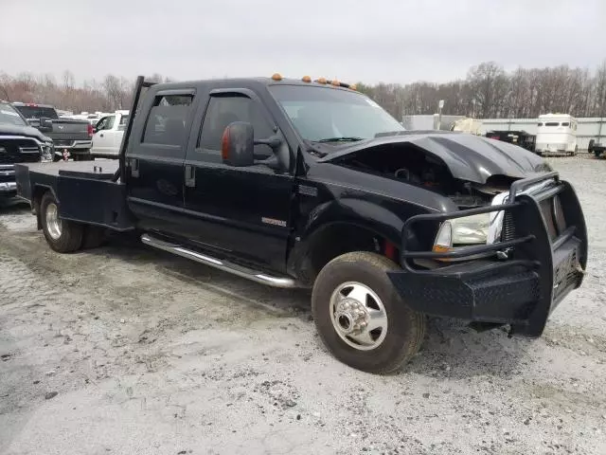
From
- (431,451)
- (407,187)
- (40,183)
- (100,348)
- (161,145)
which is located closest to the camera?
(431,451)

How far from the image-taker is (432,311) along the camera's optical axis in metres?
2.99

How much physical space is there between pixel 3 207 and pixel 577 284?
10508 mm

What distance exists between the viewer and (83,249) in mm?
6746

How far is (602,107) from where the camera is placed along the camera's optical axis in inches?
2963

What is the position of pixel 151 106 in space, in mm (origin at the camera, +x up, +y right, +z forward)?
(1261, -1587, 5293)

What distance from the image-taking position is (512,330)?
3.15m

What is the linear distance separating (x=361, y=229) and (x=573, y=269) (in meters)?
1.53

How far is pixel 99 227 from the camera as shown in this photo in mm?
6594

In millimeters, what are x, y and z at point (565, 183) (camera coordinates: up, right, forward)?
(328, 1955, 3771)

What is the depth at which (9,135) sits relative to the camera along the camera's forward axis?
9617 millimetres

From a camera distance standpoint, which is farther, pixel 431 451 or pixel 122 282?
pixel 122 282

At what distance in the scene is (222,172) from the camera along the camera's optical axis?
14.2ft

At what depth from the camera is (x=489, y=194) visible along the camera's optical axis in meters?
3.27

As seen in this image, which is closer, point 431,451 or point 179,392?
point 431,451

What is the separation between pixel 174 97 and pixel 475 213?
3.33m

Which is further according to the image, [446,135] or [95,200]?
[95,200]

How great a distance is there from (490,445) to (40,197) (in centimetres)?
641

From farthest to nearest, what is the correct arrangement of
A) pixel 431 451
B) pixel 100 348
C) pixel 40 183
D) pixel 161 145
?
pixel 40 183 → pixel 161 145 → pixel 100 348 → pixel 431 451

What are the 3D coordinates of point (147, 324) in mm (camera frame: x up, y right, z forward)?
(-826, -1325, 4312)

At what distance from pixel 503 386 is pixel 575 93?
89.5 m

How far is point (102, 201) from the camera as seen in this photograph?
5.71m

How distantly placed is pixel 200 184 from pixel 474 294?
2666mm
